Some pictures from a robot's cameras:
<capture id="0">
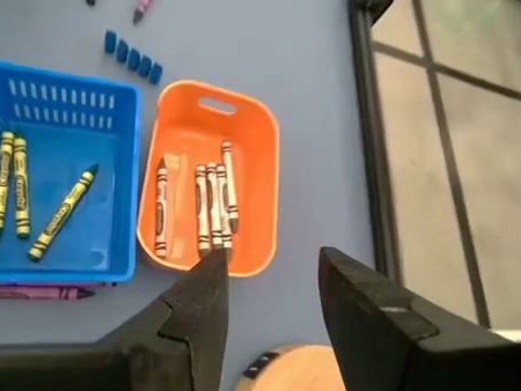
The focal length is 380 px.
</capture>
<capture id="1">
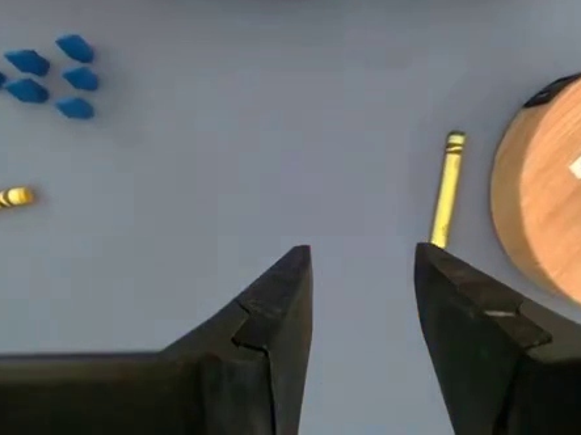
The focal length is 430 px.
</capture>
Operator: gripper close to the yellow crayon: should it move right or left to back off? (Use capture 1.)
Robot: right
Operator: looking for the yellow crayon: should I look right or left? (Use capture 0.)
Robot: left
